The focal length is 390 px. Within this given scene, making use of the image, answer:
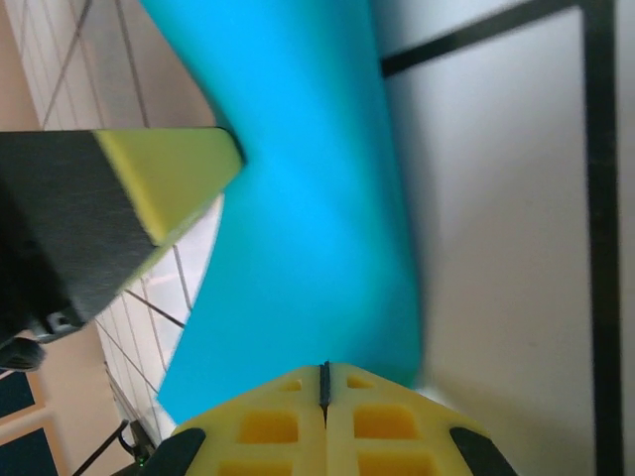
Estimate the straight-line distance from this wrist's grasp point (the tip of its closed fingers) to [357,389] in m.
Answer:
0.018

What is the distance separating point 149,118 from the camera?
0.199m

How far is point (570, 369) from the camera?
0.066m

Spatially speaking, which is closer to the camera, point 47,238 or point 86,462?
point 47,238

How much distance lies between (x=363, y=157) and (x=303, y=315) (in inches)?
2.34

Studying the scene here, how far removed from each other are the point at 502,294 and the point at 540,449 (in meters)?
0.031

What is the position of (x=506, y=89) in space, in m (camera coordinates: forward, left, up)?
(0.063, -0.031, 0.025)

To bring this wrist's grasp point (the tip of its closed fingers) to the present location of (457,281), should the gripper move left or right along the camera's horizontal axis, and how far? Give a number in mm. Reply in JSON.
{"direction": "right", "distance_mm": 27}

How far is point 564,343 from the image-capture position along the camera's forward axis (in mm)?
66

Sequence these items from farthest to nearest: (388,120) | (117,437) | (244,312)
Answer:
(117,437), (244,312), (388,120)

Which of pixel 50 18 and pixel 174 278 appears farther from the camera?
pixel 50 18

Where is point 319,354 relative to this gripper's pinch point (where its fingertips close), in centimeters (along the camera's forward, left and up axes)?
(2.6, 0.1, 0.0)

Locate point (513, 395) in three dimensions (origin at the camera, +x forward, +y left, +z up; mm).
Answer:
(76, -38, -30)

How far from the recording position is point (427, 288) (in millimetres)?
86

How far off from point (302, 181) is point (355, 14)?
4.3 cm

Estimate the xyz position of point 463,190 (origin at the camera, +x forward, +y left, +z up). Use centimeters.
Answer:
(7.4, -2.8, 1.0)

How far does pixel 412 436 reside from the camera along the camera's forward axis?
6.7cm

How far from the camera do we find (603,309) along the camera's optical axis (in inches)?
2.37

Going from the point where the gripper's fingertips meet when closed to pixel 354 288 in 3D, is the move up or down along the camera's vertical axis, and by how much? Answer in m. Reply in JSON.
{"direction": "up", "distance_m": 0.023}

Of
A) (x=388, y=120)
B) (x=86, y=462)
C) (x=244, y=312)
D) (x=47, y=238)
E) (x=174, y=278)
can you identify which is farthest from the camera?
(x=86, y=462)

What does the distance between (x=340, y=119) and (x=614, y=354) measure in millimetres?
64

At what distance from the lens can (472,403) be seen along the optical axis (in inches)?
3.32

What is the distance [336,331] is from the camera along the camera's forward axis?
111 millimetres

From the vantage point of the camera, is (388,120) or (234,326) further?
(234,326)

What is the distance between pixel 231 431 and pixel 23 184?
0.091m

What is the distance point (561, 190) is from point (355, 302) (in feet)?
0.181

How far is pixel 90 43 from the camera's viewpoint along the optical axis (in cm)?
25.1
